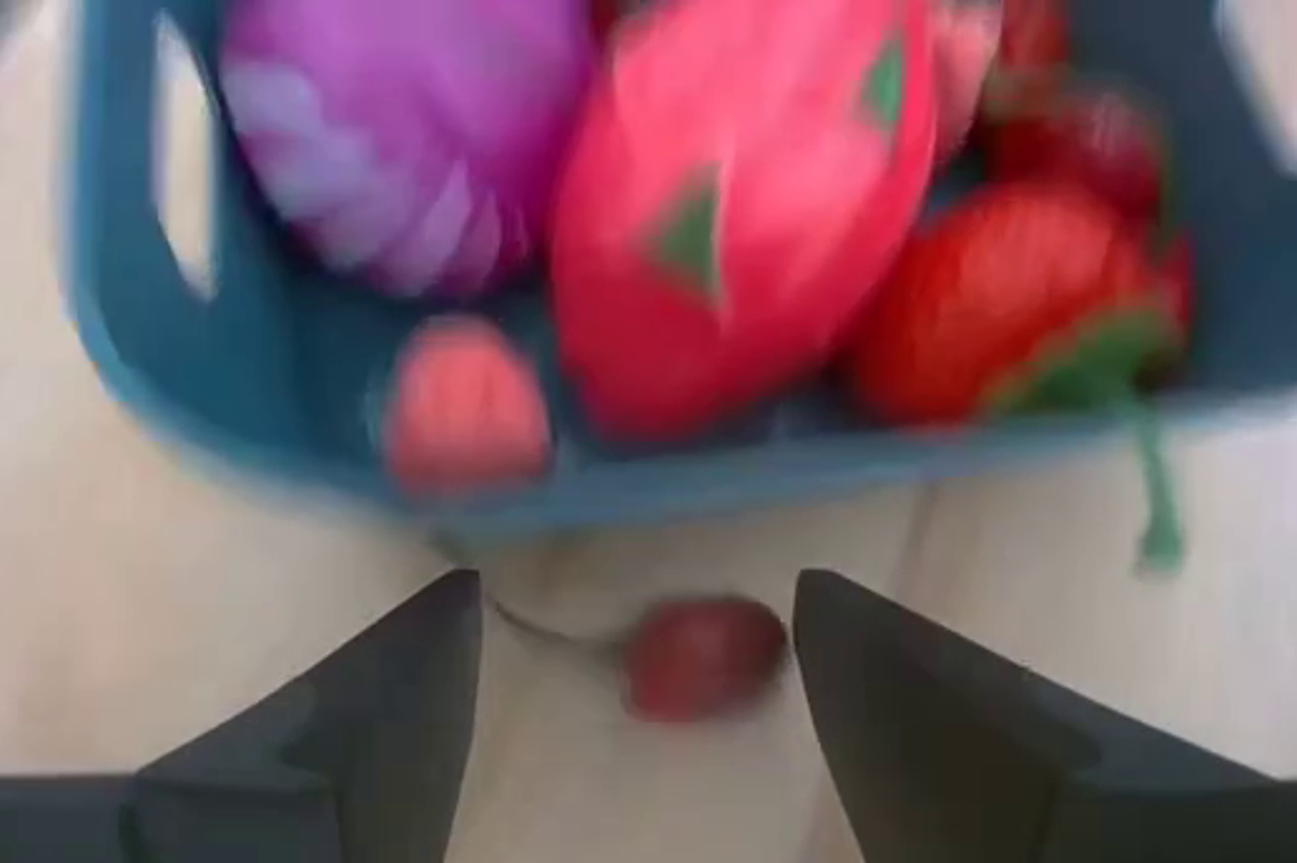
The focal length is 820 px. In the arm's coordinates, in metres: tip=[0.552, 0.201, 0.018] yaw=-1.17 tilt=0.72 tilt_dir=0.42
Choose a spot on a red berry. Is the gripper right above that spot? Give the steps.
Red berry: pixel (706, 653)
Spot straight below the gripper: (649, 603)
Error right in the picture ≈ 0.008 m
Error up in the picture ≈ -0.008 m
Picture right, in the arm's axes = (cos(yaw), sin(yaw)) = (cos(-1.17), sin(-1.17)) = (0.390, -0.921)
Picture up, in the arm's axes = (-sin(yaw), cos(yaw)) = (0.921, 0.390)
Move = error right × picture right + error up × picture up = 0.008 × (0.390, -0.921) + (-0.008) × (0.921, 0.390) = (-0.004, -0.010) m
Target = tip + move = (0.552, 0.201) + (-0.004, -0.010) = (0.548, 0.191) m
Distance to move = √((-0.004)² + (-0.010)²) = 0.011 m
Lined up (within 0.02 m)? 0.011 < 0.02, so yes
